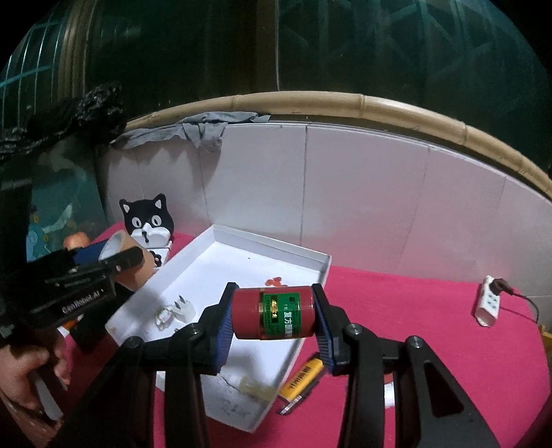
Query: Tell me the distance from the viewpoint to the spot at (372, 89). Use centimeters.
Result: Roughly 35.8 cm
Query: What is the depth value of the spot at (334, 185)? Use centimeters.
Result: Roughly 32.1 cm
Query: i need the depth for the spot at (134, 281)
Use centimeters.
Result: Roughly 18.3 cm
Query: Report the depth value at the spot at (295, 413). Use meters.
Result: Roughly 0.176 m
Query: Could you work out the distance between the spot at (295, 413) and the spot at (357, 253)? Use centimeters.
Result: Roughly 28.5 cm
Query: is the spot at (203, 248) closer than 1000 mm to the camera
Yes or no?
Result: Yes
